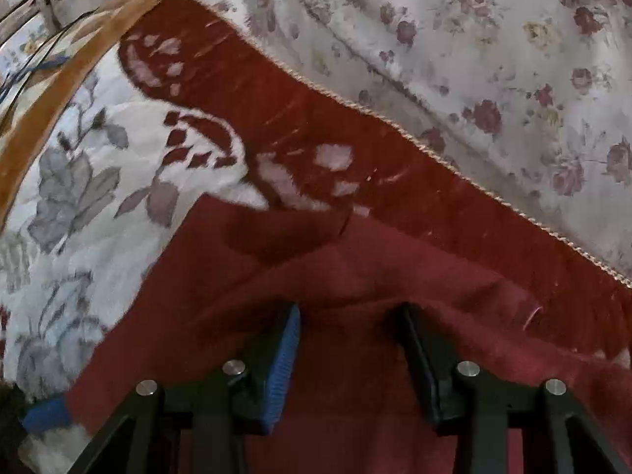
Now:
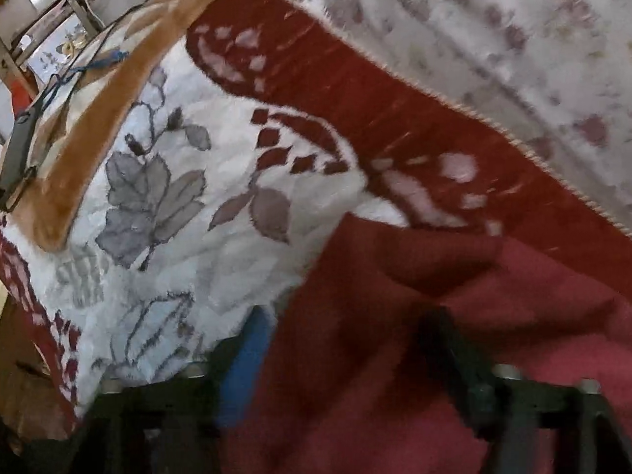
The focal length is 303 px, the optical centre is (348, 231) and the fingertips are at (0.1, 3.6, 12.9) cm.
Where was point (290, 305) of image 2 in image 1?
[147, 279]
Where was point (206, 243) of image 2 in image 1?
[109, 229]
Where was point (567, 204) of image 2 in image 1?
[457, 191]
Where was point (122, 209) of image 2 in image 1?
[50, 200]
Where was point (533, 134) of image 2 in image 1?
[424, 127]
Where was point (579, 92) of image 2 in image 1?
[470, 79]
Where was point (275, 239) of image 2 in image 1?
[160, 224]
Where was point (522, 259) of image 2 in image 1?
[372, 236]
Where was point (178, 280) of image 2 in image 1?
[83, 262]
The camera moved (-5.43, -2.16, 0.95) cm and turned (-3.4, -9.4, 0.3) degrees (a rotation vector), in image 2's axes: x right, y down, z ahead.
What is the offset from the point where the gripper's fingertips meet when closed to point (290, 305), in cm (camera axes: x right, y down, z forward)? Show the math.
Same point in image 1: (147, 279)
Lens distortion: too large to triangulate
Estimated depth ≈ 14.1 cm
Right of the camera ≈ -2.8 cm
Down from the camera ≈ 3.6 cm
From the fingertips = (right, down, depth) − fingertips = (-2.8, 3.6, 14.1) − (0.1, 3.6, 12.9) = (-2.9, 0.0, 1.2) cm
If I closed now, would that point be between the fingertips? maybe
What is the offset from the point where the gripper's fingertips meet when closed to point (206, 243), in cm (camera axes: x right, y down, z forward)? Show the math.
Same point in image 1: (109, 229)
Lens distortion: large, but it mostly cancels out here
Corrected for the turn = (109, 229) rotated by (3.4, 9.4, -0.3) degrees = (181, 213)
Shift in y = 213 − 243 = -30 px
Pixels from centre = 213 − 231 = -18 px
Depth = (focal length × move down − pixels from centre × move ahead) / shift = (303 × (-2.16) − (-18) × 0.95) / (-30) = (-654.48 − (-17.1)) / (-30) = -637.38 / (-30) = 21.2 cm
Right of the camera ≈ -10.9 cm
Down from the camera ≈ 0.9 cm
From the fingertips = (right, down, depth) − fingertips = (-10.9, 0.9, 21.2) − (0.1, 3.6, 12.9) = (-11.0, -2.7, 8.3) cm
If I closed now, would that point be between the fingertips? no
